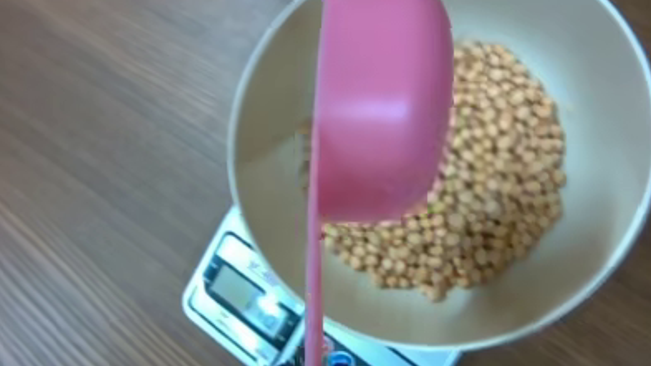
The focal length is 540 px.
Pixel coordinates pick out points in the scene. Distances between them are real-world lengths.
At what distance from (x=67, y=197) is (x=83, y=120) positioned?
2.31 inches

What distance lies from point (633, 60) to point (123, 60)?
329 mm

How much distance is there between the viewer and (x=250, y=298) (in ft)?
1.030

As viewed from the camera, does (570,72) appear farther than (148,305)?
No

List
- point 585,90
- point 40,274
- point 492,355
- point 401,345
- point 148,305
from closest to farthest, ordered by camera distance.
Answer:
1. point 401,345
2. point 585,90
3. point 492,355
4. point 148,305
5. point 40,274

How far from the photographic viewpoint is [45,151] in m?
0.400

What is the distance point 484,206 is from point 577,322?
0.088 meters

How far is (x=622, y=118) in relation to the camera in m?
0.210

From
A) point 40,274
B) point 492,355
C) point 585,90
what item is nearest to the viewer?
point 585,90

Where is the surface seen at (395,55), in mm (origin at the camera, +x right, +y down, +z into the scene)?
(13, -24, 101)

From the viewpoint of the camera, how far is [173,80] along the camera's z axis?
377 millimetres

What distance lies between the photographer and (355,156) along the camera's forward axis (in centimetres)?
10.0

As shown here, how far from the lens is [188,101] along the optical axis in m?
0.370

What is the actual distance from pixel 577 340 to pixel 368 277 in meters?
0.114

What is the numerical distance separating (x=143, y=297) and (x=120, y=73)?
163mm

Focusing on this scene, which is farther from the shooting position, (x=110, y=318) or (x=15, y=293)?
(x=15, y=293)

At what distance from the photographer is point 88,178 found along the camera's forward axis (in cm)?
38.4

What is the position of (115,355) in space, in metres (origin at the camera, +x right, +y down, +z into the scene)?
(-0.140, 0.115, 0.352)

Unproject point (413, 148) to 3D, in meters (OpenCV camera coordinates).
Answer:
(0.016, -0.006, 0.101)

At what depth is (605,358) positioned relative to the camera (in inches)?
10.65

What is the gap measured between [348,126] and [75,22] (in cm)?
38.9

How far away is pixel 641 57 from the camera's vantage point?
0.193 m

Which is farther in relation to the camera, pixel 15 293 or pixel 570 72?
pixel 15 293
